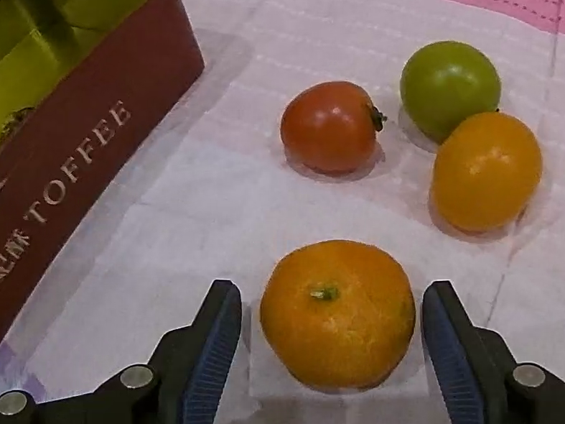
**If the orange fruit at [339, 312] stays put, which way does the green tomato at [450, 82] go to reach it, right or left?**
left

**The green tomato at [450, 82]: which way does the red tomato at [331, 124] have to move to get there, right or left?**
right

**If the orange fruit at [339, 312] is your reference, is the red tomato at [331, 124] up or down in this image?**
up

**Relative to the photo, should the orange fruit at [339, 312] be pushed down or up so it arrives at the green tomato at [450, 82]?**
up

**When the orange fruit at [339, 312] is moved over to the red tomato at [331, 124], does it end up farther from the camera or closer to it?**
farther

